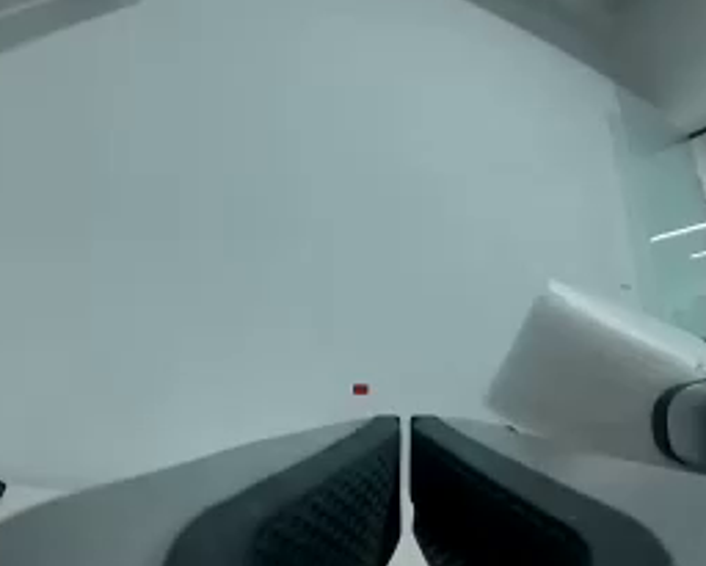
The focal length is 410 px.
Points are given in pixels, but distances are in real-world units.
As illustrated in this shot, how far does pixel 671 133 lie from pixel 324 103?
2.087 m

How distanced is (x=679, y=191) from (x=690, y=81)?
0.870 meters

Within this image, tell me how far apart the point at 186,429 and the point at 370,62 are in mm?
1086

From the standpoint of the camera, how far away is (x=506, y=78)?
1389 mm

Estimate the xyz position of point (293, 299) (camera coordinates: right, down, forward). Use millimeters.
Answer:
(-134, 39, 951)

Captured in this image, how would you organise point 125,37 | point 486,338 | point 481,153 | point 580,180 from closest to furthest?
1. point 125,37
2. point 486,338
3. point 481,153
4. point 580,180

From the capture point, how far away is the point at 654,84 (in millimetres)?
2099

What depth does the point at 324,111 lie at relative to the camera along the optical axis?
105.4 cm

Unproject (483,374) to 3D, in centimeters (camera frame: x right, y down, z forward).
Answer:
(35.9, 26.1, 112.6)

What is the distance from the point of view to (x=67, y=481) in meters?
0.715

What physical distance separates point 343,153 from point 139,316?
62.7 cm

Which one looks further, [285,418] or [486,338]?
[486,338]

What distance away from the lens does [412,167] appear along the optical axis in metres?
1.141

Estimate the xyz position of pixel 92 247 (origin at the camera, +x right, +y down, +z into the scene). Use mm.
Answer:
(-537, -60, 798)

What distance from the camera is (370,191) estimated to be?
107.6 centimetres

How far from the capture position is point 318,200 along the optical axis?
101.1cm

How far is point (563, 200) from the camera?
139.3cm

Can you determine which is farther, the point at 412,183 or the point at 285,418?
the point at 412,183

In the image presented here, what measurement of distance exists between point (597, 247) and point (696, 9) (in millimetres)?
2024

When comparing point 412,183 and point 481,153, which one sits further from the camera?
point 481,153

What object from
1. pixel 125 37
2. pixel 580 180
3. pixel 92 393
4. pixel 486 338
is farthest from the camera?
pixel 580 180

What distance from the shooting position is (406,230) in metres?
1.100

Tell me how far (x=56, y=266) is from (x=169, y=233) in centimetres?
24.1
